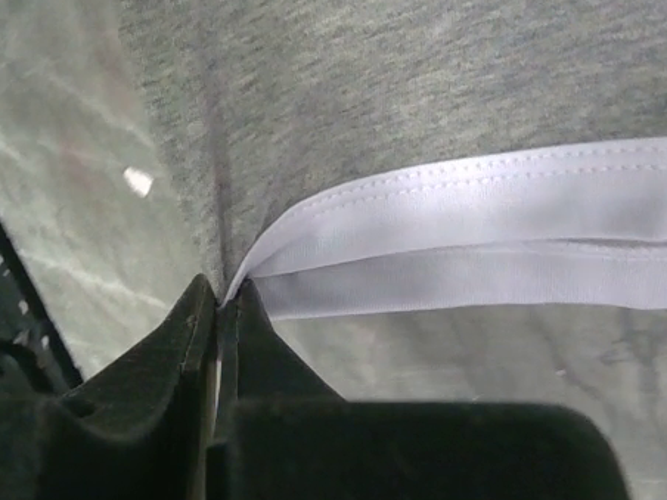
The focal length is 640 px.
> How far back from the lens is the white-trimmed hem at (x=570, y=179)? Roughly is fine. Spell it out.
fifteen centimetres
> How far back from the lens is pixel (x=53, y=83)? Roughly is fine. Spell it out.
eighteen centimetres
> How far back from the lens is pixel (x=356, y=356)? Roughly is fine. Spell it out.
twenty centimetres
